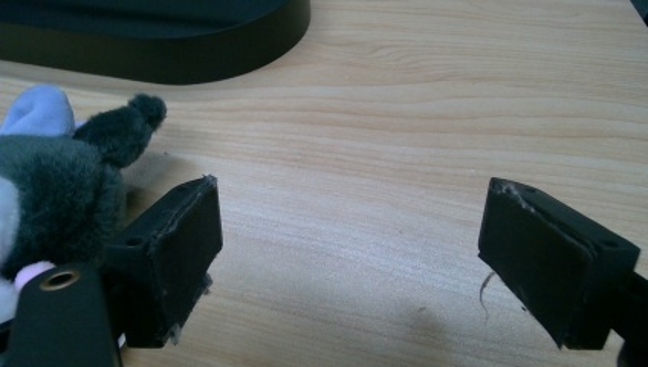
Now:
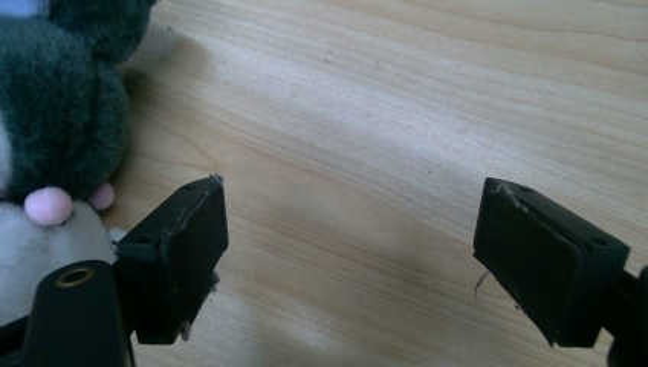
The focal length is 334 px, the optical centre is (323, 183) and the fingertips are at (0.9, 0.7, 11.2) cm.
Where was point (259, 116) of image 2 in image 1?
[238, 207]
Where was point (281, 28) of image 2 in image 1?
[257, 142]
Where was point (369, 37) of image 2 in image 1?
[328, 140]
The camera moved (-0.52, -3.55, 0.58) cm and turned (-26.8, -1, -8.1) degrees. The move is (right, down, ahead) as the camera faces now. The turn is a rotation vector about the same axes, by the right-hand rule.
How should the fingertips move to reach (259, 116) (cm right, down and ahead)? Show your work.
Match in image 1: (238, 207)
Lens distortion: small
Corrected for the turn = (238, 207) rotated by (26.8, 1, 8.1) degrees = (246, 31)
Disparity in y = 31 - 116 = -85 px
Pixels from centre = 31 - 183 = -152 px
Depth = (focal length · move down - pixels from centre · move ahead) / disparity = (334 · (-3.55) - (-152) · 0.58) / (-85) = (-1185.7 - (-88.16)) / (-85) = -1097.54 / (-85) = 12.9 cm
Right of the camera = (x - centre x) · depth / focal length = (259 - 323) · 12.9 / 334 = -2.5 cm
Down from the camera = (y - centre y) · depth / focal length = (116 - 183) · 12.9 / 334 = -2.6 cm
Offset = (right, down, depth) - fingertips = (-2.5, -2.6, 12.9) - (0.9, 0.7, 11.2) = (-3.4, -3.3, 1.7) cm
Between the fingers? no
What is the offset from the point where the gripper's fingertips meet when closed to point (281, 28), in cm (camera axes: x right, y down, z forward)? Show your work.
Match in image 1: (257, 142)
Lens distortion: small
Corrected for the turn = (257, 142) rotated by (26.8, 1, 8.1) degrees = (271, -51)
Disparity in y = -51 - 28 = -79 px
Pixels from centre = -51 - 183 = -234 px
Depth = (focal length · move down - pixels from centre · move ahead) / disparity = (334 · (-3.55) - (-234) · 0.58) / (-79) = (-1185.7 - (-135.72)) / (-79) = -1049.98 / (-79) = 13.3 cm
Right of the camera = (x - centre x) · depth / focal length = (281 - 323) · 13.3 / 334 = -1.7 cm
Down from the camera = (y - centre y) · depth / focal length = (28 - 183) · 13.3 / 334 = -6.2 cm
Offset = (right, down, depth) - fingertips = (-1.7, -6.2, 13.3) - (0.9, 0.7, 11.2) = (-2.6, -6.9, 2.1) cm
Between the fingers? no
